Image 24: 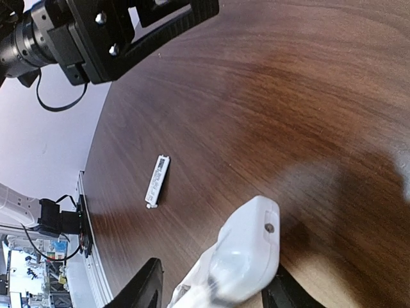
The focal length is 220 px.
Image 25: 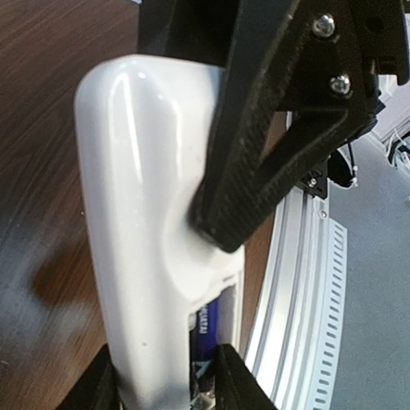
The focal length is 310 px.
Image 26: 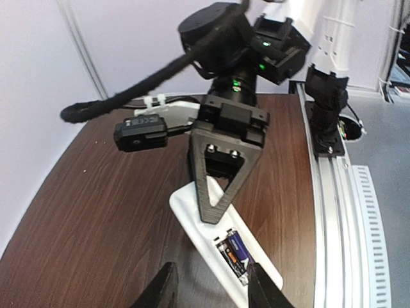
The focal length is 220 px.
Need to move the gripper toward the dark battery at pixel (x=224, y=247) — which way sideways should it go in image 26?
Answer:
Right.
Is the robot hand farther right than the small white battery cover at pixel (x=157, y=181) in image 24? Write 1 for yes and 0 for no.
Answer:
1
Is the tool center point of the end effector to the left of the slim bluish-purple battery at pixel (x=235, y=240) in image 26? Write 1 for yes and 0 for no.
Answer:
1
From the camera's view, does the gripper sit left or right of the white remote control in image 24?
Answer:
Left.
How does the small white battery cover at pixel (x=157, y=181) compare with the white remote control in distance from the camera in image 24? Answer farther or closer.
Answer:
Farther.
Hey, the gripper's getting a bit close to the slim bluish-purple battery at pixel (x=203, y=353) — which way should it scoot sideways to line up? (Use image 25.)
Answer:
Right.
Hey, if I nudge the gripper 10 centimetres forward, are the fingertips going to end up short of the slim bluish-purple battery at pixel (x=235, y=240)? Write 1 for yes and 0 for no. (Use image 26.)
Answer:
0
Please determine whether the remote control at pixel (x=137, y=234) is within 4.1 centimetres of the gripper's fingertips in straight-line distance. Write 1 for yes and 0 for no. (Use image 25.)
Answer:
0
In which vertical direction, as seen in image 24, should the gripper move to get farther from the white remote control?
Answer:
Down.
